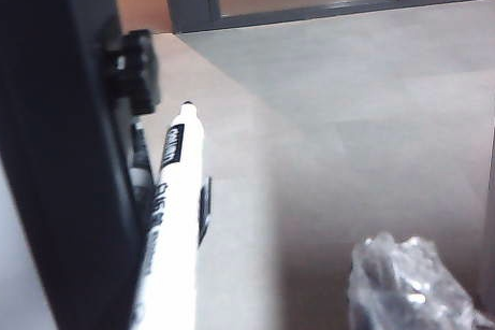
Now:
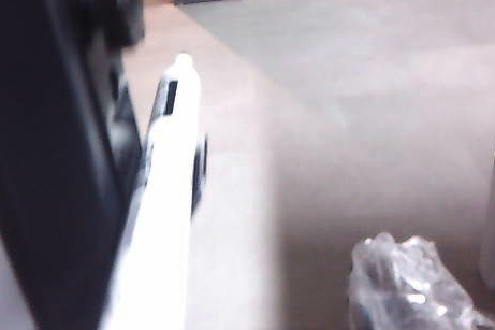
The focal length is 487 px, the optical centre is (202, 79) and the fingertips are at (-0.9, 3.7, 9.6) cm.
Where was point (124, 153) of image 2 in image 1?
[141, 188]
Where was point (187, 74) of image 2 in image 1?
[192, 123]
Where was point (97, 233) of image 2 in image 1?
[123, 260]
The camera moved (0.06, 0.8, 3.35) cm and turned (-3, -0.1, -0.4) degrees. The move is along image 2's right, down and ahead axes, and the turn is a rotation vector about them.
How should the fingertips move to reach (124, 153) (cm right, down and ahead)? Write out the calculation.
In image 1: (141, 188)
Lens distortion: small
Without the rotation = (141, 188) rotated by (3, 0.1, 0.4) degrees = (142, 161)
Shift in x = 142 - 124 = 18 px
Pixels from centre = 142 - 202 = -60 px
Depth = (focal length * move right - pixels from centre * move ahead) / shift = (487 * 0.06 - (-60) * 3.35) / 18 = (29.22 - (-201)) / 18 = 230.22 / 18 = 12.8 cm
Right of the camera = (x - centre x) * depth / focal length = (124 - 202) * 12.8 / 487 = -2.1 cm
Down from the camera = (y - centre y) * depth / focal length = (153 - 79) * 12.8 / 487 = 1.9 cm
From the fingertips = (right, down, depth) - fingertips = (-2.1, 1.9, 12.8) - (-0.9, 3.7, 9.6) = (-1.2, -1.8, 3.2) cm
If I closed now, would that point be between the fingertips? no
